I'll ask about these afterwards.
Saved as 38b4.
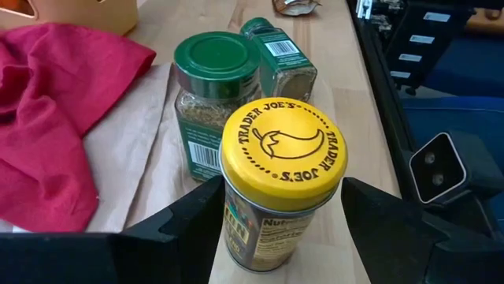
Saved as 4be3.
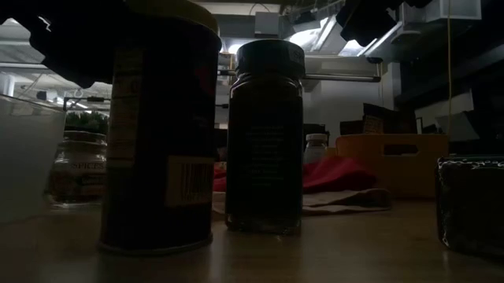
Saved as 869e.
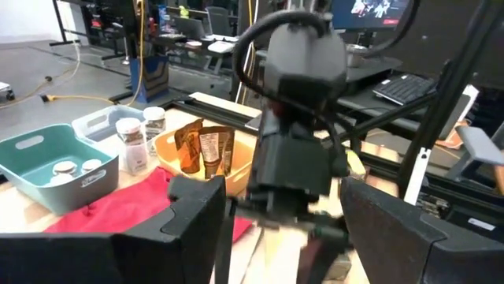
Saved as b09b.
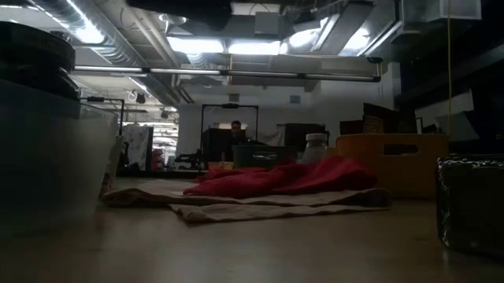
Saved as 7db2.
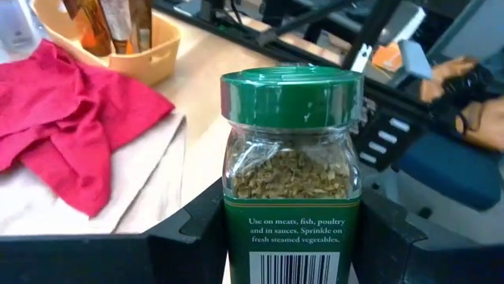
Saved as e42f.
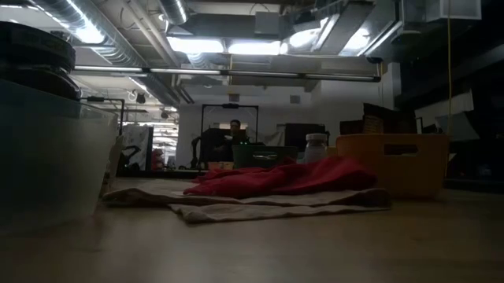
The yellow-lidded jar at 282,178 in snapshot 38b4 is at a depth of 0.085 m.
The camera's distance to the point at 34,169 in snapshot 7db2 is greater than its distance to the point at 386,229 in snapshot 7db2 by 0.218 m.
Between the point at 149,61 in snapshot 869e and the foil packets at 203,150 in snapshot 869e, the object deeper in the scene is the point at 149,61 in snapshot 869e.
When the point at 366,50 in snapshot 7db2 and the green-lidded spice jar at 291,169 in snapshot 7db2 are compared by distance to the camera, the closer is the green-lidded spice jar at 291,169 in snapshot 7db2.
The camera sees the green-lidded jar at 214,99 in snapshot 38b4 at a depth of 0.128 m.
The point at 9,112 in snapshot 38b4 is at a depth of 0.203 m.
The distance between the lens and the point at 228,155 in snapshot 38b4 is 0.091 m.
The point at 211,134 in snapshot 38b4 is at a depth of 0.148 m.
